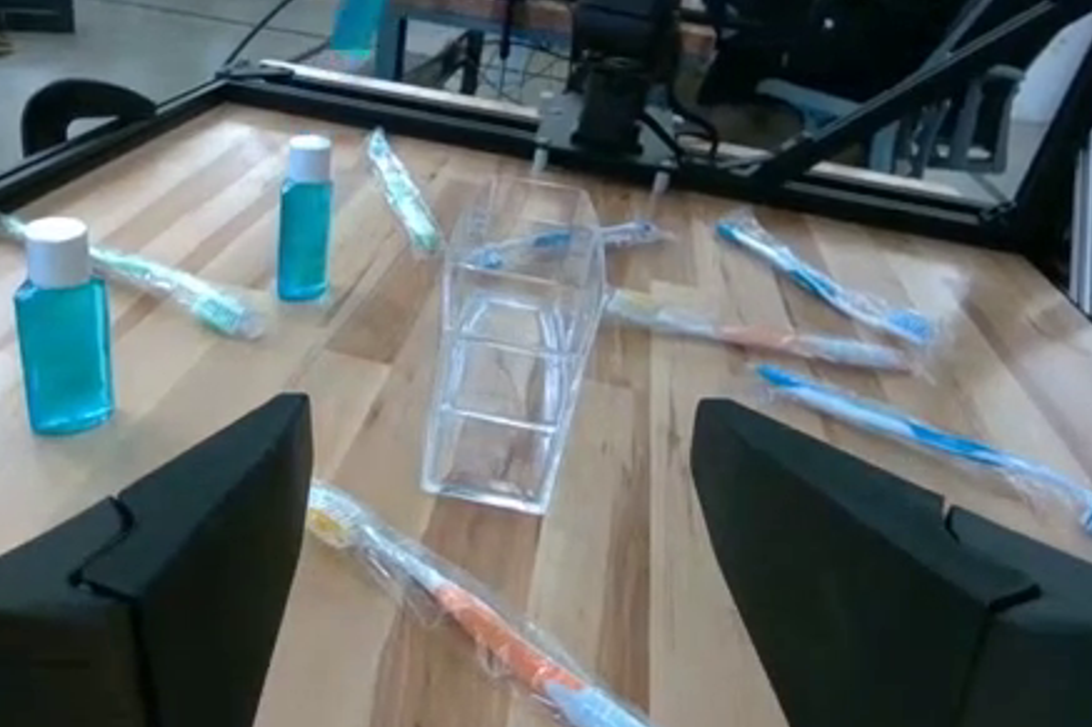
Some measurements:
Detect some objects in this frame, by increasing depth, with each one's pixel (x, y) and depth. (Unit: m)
blue liquid bottle: [61, 311]; 0.317 m
blue liquid bottle: [306, 198]; 0.438 m
wrapped toothbrush: [635, 308]; 0.506 m
wrapped toothbrush: [421, 226]; 0.565 m
wrapped toothbrush: [633, 233]; 0.615 m
wrapped toothbrush: [745, 231]; 0.636 m

